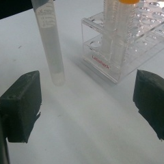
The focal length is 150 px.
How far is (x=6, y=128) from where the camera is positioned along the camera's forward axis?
0.070 metres

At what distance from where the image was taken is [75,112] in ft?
0.636

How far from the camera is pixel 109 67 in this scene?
215mm

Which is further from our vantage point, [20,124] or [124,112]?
[124,112]

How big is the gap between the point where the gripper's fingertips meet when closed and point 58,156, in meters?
0.092

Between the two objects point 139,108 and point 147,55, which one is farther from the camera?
point 147,55

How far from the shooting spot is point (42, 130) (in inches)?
7.04

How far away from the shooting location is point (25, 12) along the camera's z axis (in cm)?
39.3

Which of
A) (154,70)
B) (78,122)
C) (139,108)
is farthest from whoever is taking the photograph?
(154,70)

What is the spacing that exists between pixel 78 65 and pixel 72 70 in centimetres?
1.6

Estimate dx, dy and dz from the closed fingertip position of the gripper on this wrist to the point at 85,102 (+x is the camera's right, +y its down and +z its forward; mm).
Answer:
(-1, 19, 91)

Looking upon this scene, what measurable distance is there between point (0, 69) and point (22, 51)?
55mm

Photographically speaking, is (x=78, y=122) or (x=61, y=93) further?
(x=61, y=93)

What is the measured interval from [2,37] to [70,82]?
20.5 cm

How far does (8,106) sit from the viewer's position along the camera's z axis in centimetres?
7.0

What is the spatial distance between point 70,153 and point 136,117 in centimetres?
9.0

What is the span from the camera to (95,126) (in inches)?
7.08

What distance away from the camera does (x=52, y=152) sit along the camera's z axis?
162 mm

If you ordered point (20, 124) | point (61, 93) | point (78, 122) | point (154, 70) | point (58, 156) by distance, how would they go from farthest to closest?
point (154, 70) → point (61, 93) → point (78, 122) → point (58, 156) → point (20, 124)

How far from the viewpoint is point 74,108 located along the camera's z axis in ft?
0.647

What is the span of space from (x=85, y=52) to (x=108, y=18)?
0.241 feet

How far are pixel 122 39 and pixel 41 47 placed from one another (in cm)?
17.2

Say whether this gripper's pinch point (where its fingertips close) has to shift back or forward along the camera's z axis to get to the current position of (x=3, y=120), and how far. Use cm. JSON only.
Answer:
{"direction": "back", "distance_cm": 4.5}

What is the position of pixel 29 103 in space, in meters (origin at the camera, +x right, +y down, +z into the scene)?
(-0.029, 0.012, 0.082)

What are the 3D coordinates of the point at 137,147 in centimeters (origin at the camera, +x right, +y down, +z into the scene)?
(6.1, 7.1, 16.3)

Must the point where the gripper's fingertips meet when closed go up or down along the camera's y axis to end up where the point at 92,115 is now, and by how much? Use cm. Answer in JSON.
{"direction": "down", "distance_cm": 3.4}

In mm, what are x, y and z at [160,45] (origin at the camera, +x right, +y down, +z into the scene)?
(141, -66, 271)
